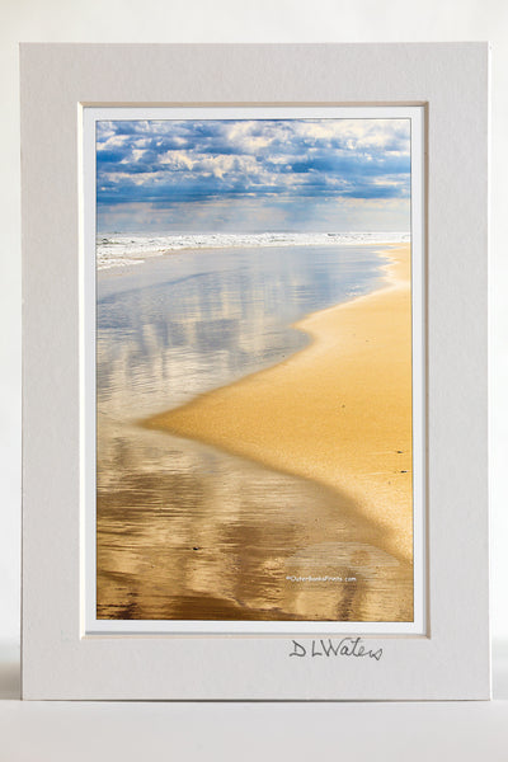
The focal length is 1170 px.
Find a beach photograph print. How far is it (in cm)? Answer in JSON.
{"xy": [253, 367], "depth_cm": 32.0}
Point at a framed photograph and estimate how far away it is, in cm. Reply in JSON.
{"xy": [255, 374], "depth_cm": 32.0}
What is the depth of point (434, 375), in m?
0.316
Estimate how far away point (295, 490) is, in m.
0.317
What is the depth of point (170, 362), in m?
0.320
